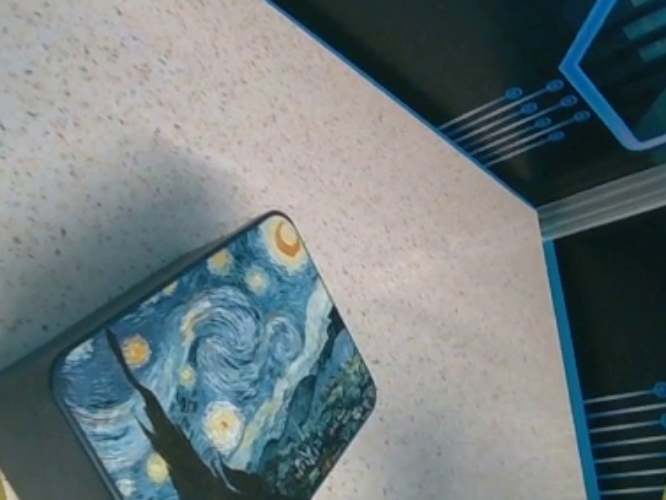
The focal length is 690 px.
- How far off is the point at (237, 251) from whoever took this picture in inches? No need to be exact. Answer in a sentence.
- Measured from the camera, the point at (237, 251) is 14 inches away.
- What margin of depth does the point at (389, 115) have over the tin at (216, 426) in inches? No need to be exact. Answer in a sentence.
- The distance from the camera to the point at (389, 115) exceeds that to the tin at (216, 426) by 15 inches.
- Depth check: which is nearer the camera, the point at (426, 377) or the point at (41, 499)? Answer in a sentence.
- Weighing the point at (426, 377) against the point at (41, 499) for camera distance, the nearer is the point at (41, 499).
